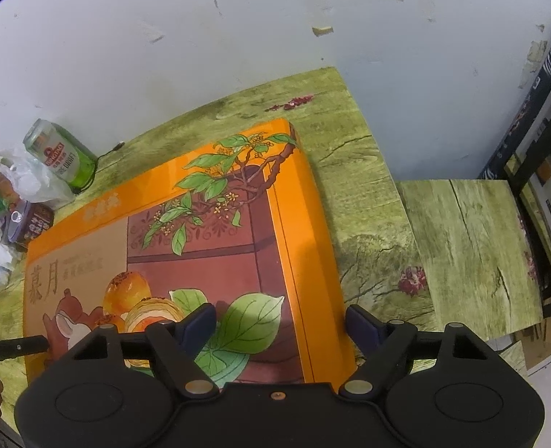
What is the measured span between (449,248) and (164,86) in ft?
2.069

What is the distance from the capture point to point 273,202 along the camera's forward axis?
163 millimetres

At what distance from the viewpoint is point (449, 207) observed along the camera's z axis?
53.7cm

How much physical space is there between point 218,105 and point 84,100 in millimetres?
241

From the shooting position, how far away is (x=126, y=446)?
31mm

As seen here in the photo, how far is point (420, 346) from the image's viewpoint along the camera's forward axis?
0.078 meters

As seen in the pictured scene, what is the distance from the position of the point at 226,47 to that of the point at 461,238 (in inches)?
23.07

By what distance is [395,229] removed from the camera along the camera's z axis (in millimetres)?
238

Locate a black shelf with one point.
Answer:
(538, 162)

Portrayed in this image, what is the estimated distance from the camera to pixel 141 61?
31.8 centimetres

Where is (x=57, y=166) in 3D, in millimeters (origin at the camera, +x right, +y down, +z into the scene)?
(-398, -113, 368)

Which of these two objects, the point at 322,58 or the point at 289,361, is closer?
the point at 289,361

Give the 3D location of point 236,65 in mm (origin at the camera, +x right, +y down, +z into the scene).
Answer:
(-60, -244, 362)

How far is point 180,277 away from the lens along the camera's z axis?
0.159m

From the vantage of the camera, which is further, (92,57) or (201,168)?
(92,57)

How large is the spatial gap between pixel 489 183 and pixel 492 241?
164mm

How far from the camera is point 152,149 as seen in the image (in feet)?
1.340

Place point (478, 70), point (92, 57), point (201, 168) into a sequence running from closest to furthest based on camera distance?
1. point (201, 168)
2. point (92, 57)
3. point (478, 70)
